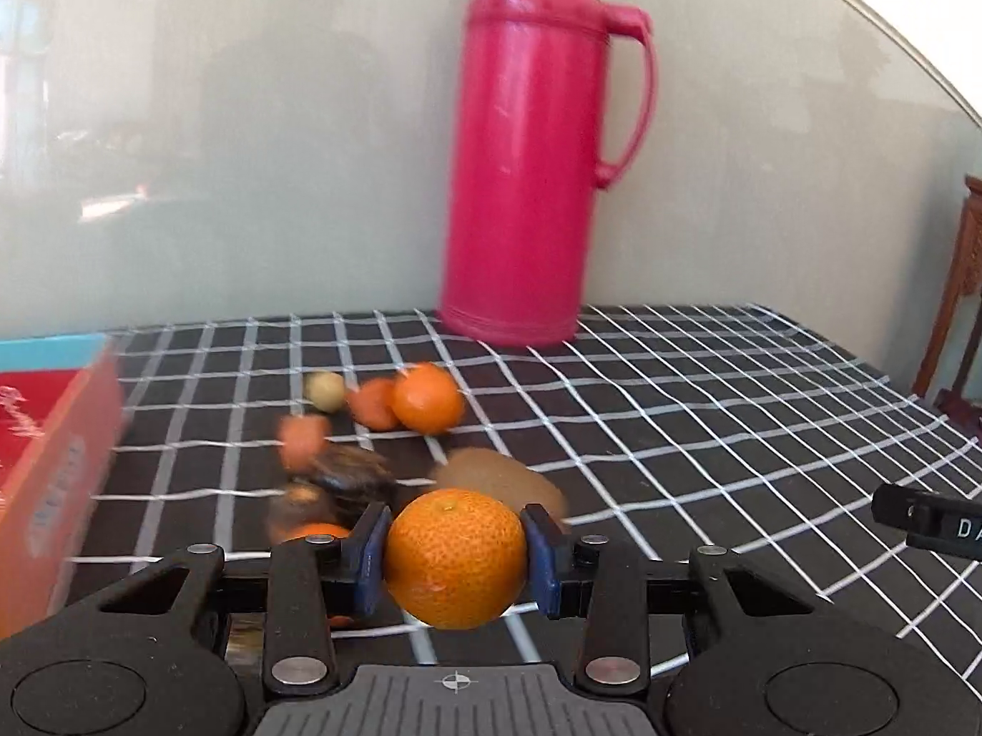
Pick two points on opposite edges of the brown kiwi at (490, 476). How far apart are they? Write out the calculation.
True span ≈ 5.5 cm
Opposite edges: (443, 463), (565, 498)
Span in the image = √((565 − 443)² + (498 − 463)²) = 127 px
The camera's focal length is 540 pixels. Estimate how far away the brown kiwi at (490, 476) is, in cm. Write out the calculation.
Depth = focal length × true span ÷ span in the image = 540 × 5.5 ÷ 127 = 23.4 cm
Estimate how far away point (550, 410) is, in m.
0.364
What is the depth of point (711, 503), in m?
0.279
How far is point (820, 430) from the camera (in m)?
0.362
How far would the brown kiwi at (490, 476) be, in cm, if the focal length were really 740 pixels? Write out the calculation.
Depth = focal length × true span ÷ span in the image = 740 × 5.5 ÷ 127 = 32.0 cm
